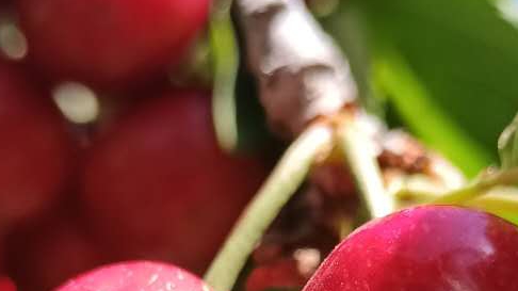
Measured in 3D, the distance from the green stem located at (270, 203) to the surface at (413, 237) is 23 mm.
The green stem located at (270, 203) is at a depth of 149 mm.
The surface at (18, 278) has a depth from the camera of 210 mm.
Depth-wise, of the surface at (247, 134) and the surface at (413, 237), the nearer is the surface at (413, 237).
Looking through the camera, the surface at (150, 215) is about 192 mm away.
